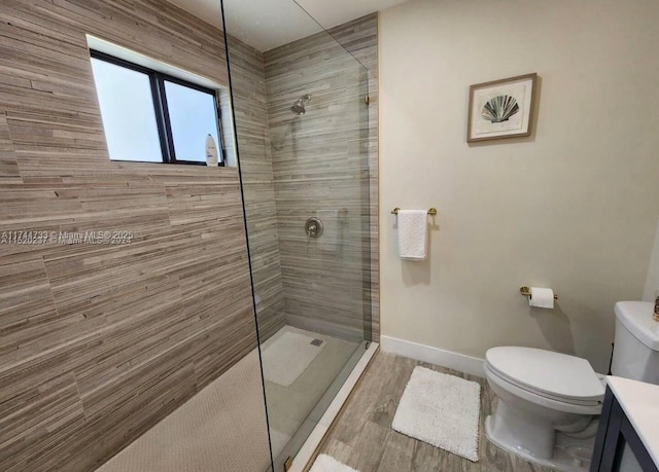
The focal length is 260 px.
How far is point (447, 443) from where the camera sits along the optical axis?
1.36 m

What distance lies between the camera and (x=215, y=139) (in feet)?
6.26

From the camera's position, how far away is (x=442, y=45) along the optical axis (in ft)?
5.07

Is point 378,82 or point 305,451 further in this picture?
point 378,82

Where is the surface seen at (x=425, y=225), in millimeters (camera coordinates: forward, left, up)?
(1742, -645, 69)

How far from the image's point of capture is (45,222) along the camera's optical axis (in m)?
1.12

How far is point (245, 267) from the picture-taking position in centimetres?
213

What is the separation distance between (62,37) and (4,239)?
889 mm

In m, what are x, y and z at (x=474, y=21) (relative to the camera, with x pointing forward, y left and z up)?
(1.45, -0.81, 1.20)

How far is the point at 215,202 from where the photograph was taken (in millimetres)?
1851

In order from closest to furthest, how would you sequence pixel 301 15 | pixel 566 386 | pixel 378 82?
pixel 566 386, pixel 301 15, pixel 378 82

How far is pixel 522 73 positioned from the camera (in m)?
1.40

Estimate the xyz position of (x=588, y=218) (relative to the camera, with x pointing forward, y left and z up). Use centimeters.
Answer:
(139, -139, 9)

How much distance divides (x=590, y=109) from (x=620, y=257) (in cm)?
78

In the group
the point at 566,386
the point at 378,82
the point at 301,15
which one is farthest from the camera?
the point at 378,82

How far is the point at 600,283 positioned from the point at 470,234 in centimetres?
68

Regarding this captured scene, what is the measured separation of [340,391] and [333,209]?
3.98 feet

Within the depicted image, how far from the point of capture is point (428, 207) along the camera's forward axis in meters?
1.76

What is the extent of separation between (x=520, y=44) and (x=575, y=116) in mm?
476

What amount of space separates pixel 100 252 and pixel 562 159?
2448 mm

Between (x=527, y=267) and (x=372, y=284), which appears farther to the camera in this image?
(x=372, y=284)

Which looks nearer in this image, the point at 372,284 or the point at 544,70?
the point at 544,70

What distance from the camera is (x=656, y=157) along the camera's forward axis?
1236 mm
